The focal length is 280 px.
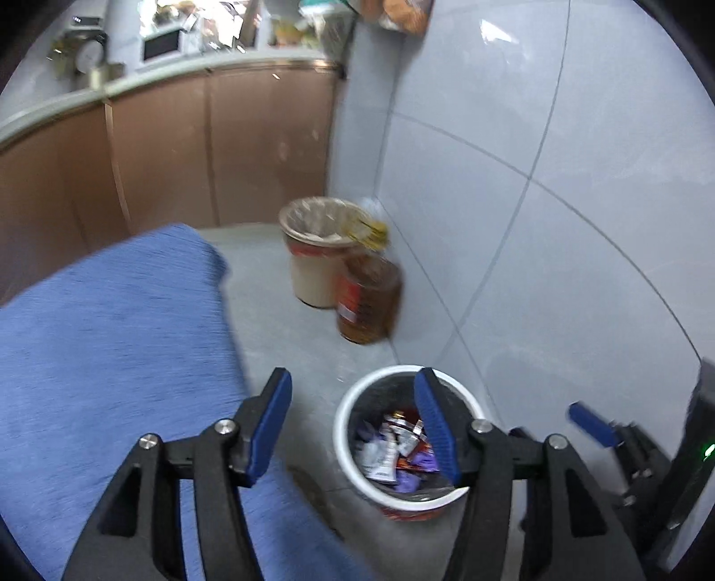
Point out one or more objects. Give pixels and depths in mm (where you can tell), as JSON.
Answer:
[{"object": "blue cloth-covered seat", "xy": [103, 349]}, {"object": "beige lined bin", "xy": [313, 255], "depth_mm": 726}, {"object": "small white-rimmed bin", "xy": [353, 393], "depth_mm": 412}]

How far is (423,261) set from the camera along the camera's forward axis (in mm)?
604

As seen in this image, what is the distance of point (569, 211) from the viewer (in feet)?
0.745

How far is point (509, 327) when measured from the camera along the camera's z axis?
1.153ft

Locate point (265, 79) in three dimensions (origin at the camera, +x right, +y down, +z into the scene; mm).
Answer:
(-299, -743, 660)

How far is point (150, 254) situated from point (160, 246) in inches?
0.72

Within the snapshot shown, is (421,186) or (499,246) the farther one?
(421,186)

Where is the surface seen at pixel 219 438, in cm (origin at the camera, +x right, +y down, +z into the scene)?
(-3.9, 4.0, 6.5)

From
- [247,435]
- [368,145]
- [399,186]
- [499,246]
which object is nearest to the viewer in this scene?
[247,435]

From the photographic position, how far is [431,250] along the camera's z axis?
562 millimetres

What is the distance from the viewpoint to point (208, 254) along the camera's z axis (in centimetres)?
30.0

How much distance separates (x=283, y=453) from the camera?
1.817 feet

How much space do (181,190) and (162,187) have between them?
0.283 ft

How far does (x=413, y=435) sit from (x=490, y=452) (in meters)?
0.491

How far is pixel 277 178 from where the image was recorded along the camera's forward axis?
0.947 meters

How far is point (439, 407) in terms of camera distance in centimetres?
8.6

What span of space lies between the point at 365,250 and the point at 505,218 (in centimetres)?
39.0
